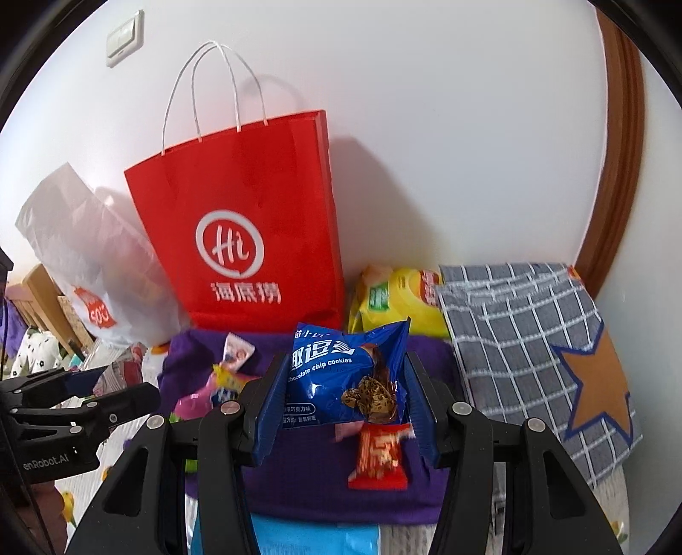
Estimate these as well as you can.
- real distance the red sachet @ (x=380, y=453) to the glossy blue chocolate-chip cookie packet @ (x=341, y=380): 16.4 cm
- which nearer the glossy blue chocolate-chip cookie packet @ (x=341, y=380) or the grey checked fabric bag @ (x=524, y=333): the glossy blue chocolate-chip cookie packet
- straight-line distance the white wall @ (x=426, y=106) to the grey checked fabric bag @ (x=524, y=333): 31.5 cm
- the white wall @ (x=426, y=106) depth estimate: 25.6 cm
